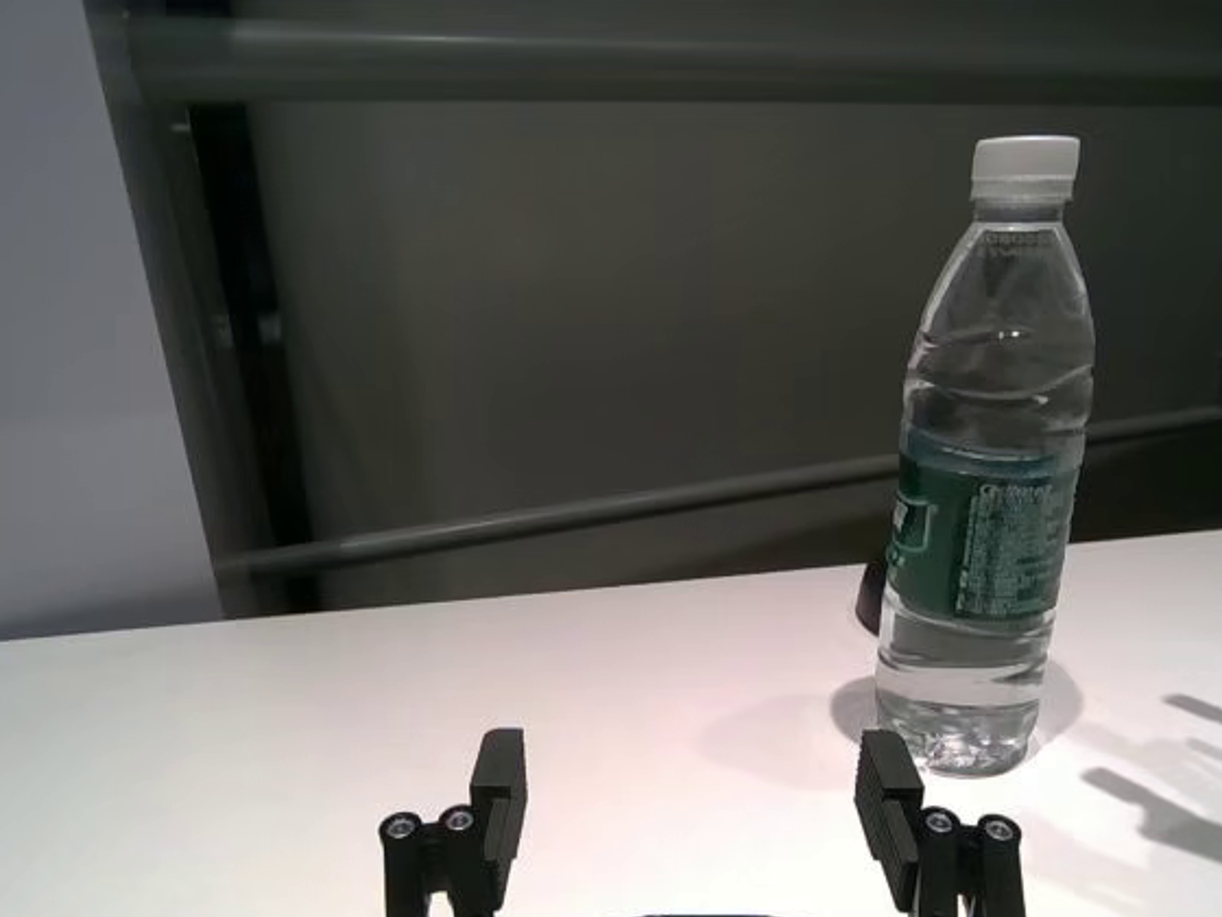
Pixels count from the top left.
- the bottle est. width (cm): 5.9
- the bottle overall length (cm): 21.9
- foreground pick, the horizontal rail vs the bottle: bottle
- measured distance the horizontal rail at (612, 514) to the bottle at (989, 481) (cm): 48.1
